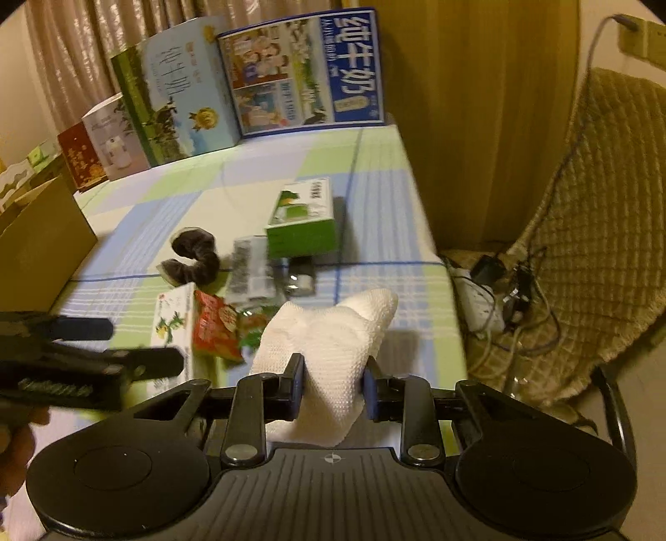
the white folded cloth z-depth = 133 mm
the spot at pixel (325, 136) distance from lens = 497 mm
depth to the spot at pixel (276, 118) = 516 mm
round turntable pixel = round turntable not found
